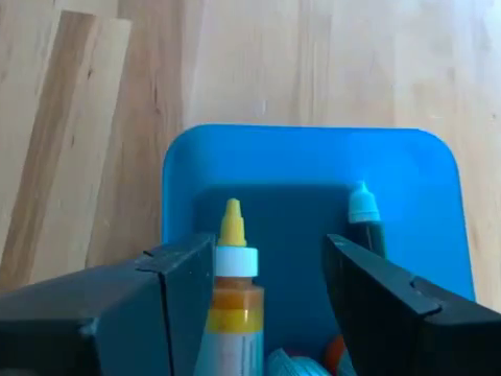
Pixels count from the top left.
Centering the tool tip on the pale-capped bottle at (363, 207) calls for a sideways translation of 6 cm to the right.
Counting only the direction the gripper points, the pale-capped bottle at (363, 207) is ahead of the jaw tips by 8 cm.
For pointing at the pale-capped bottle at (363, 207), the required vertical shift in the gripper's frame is down.
